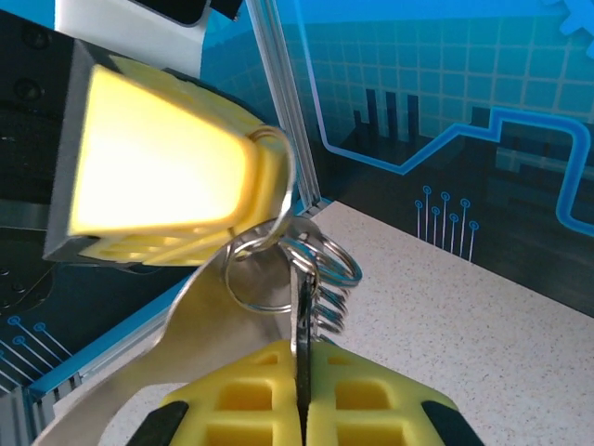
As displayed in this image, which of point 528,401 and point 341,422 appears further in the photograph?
point 528,401

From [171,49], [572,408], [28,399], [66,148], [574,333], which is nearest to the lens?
[66,148]

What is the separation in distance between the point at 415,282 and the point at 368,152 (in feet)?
0.875

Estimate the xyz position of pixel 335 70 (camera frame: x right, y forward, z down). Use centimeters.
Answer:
(6.8, 66.7, -28.8)

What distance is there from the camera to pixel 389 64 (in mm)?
571

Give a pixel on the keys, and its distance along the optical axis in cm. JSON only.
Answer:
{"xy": [302, 307], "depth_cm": 7.4}

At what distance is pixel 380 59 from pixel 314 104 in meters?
0.213

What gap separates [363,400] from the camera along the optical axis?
0.235 ft

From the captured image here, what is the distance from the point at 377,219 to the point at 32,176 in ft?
2.452

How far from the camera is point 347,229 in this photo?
2.659 feet

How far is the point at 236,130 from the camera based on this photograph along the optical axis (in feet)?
0.229

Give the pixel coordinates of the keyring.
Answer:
(316, 263)

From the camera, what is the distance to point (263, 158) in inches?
2.71

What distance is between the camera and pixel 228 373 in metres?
0.073

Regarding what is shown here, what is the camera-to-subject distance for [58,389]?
676mm

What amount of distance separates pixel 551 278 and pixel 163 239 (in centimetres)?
63.2

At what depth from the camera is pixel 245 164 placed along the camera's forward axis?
67 millimetres

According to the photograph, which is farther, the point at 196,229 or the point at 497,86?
the point at 497,86

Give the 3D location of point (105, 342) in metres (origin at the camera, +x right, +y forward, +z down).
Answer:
(-0.396, 0.740, 0.237)
